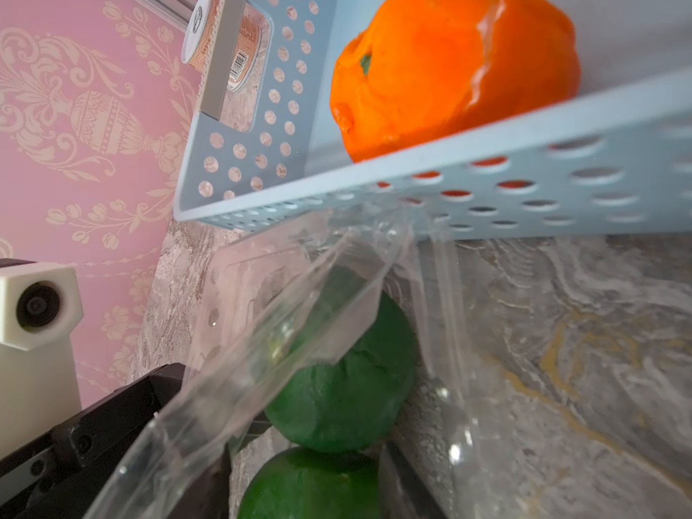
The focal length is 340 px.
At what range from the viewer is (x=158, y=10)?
1.748 ft

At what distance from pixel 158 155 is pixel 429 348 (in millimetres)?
574

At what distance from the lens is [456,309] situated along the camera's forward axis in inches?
5.94

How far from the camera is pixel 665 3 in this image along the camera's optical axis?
0.128 metres

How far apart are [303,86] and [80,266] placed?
460 mm

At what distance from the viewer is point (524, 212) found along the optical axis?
11.3 centimetres

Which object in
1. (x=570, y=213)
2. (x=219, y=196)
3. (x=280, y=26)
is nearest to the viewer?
(x=570, y=213)

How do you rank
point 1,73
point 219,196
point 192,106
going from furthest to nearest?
point 192,106 → point 1,73 → point 219,196

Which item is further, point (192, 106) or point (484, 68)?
point (192, 106)

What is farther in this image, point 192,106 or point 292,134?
point 192,106

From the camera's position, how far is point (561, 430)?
0.118m

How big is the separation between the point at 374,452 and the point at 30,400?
0.166 meters

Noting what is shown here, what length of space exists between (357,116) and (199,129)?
12.3 centimetres

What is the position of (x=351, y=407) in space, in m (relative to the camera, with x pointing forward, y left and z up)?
(0.119, -0.001, -0.048)

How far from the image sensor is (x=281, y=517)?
10.4 centimetres

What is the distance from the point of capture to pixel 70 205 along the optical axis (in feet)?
1.532

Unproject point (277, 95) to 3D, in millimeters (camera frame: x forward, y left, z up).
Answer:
(245, 51, 110)

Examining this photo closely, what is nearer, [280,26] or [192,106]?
[280,26]

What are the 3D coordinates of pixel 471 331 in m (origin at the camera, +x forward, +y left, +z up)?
(0.145, -0.049, -0.027)

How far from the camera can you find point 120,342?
525mm

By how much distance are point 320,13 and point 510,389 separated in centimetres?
26.8

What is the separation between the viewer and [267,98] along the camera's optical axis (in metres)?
0.240

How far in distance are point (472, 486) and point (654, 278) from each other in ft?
0.282
